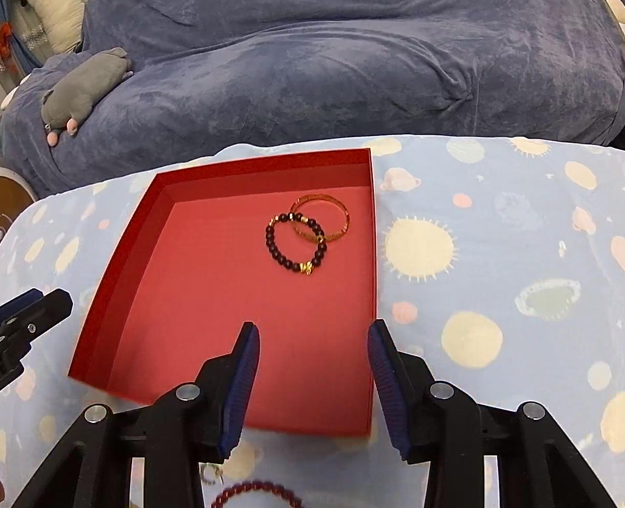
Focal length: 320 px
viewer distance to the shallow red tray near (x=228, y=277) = 28.6 cm.
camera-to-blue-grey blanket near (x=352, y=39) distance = 69.7 cm.
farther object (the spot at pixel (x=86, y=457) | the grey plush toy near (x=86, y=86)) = The grey plush toy near (x=86, y=86).
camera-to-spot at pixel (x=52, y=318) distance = 14.3 cm.
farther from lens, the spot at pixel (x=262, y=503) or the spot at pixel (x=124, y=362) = The spot at pixel (x=124, y=362).
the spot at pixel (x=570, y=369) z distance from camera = 17.4 cm.
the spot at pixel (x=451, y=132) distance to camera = 73.5 cm.
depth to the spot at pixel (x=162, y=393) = 22.7 cm.
